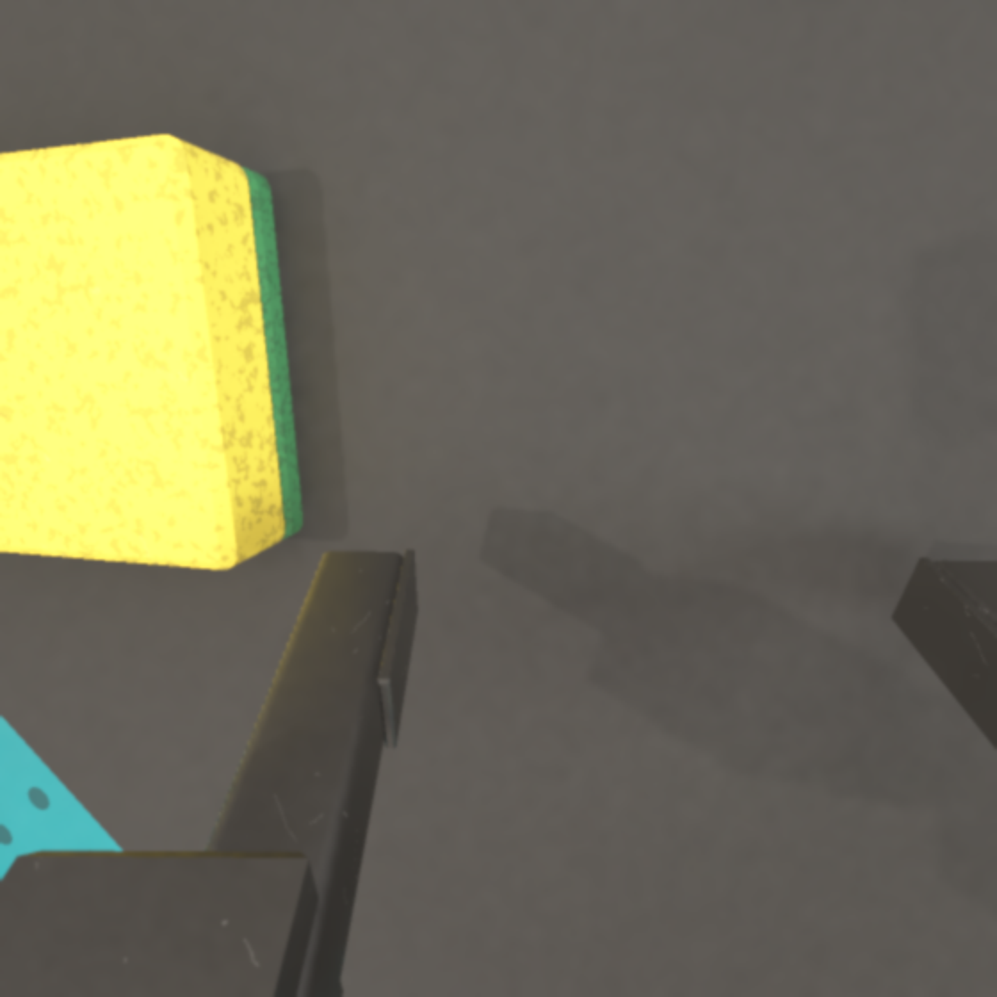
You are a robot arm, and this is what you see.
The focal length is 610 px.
the sponge camera range:
10cm
the surface at (378, 429) camera range:
12cm
the surface at (253, 88) camera range:
11cm
